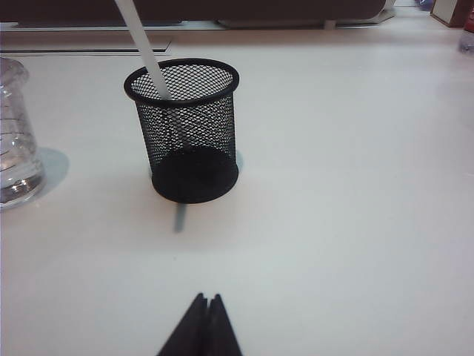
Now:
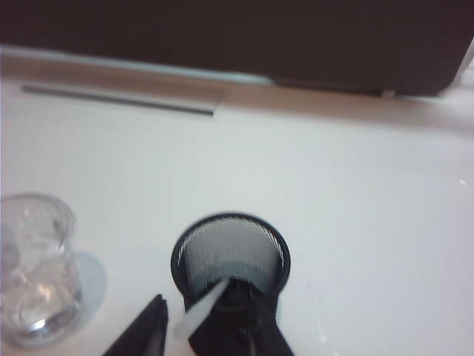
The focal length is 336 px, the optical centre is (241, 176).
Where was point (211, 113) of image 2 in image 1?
[163, 50]
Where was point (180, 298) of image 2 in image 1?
[144, 165]
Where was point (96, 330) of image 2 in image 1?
[61, 193]
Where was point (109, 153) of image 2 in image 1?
[63, 83]
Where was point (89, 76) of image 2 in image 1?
[39, 37]
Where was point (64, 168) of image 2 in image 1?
hidden
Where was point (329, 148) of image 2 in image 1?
[279, 63]
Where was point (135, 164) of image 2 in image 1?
[90, 88]
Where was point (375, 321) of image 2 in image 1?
[329, 159]
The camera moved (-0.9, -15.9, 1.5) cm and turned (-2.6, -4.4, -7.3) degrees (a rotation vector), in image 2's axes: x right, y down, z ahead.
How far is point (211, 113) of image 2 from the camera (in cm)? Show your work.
Same point in image 1: (163, 50)
Lens distortion: small
Without the rotation = (163, 50) rotated by (2.6, 4.4, 7.3) degrees = (206, 27)
Disparity in y = 27 - 113 = -86 px
Pixels from centre = 27 - 176 = -149 px
Depth = (focal length * move down - pixels from centre * move ahead) / disparity = (336 * (-15.9) - (-149) * 1.5) / (-86) = (-5342.4 - (-223.5)) / (-86) = -5118.9 / (-86) = 59.5 cm
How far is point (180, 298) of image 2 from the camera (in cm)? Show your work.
Same point in image 1: (144, 165)
Lens distortion: small
Without the rotation = (144, 165) rotated by (2.6, 4.4, 7.3) degrees = (174, 140)
Disparity in y = 140 - 298 = -158 px
Pixels from centre = 140 - 176 = -36 px
Depth = (focal length * move down - pixels from centre * move ahead) / disparity = (336 * (-15.9) - (-36) * 1.5) / (-158) = (-5342.4 - (-54)) / (-158) = -5288.4 / (-158) = 33.5 cm
